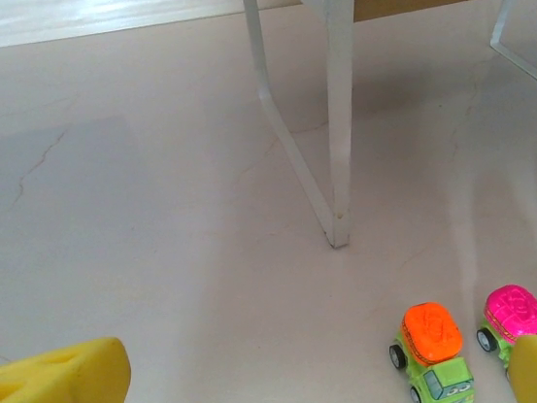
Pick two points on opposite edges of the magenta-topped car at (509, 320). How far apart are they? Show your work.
Actual span ≈ 4.1 cm
Edges: (482, 348), (534, 296)
Apparent span = √((534 − 482)² + (348 − 296)²) = 74 px
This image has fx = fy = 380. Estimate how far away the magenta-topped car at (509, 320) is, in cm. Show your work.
Depth = focal length × actual span / apparent span = 380 × 4.1 / 74 = 21.1 cm
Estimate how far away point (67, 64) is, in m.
0.46
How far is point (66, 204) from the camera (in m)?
0.30
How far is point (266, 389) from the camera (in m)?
0.21
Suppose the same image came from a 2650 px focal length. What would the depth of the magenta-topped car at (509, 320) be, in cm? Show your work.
Depth = focal length × actual span / apparent span = 2650 × 4.1 / 74 = 146.8 cm
